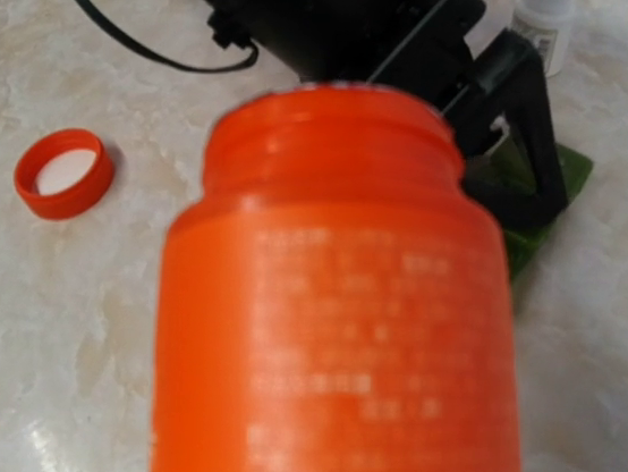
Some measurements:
Q1. Does the camera see the point at (67,432) from a shorter distance than the point at (42,170)?
A1. Yes.

Q2. Does the camera see the point at (252,251) from a shorter distance than the point at (609,78)?
A2. Yes.

Q3. Does the camera see the point at (433,76) from a shorter distance than the point at (235,162)?
A3. No.

Q4. What distance separates the point at (197,99) from the camera in centimetres?
A4. 33.0

Q5. Measure the straight-line distance from the point at (252,251) to the point at (67,432). I need it in centimetres.
A5. 19.7

Q6. What's the spatial distance between the point at (235,162) and the point at (433,76) in centimetres?
A6. 11.4

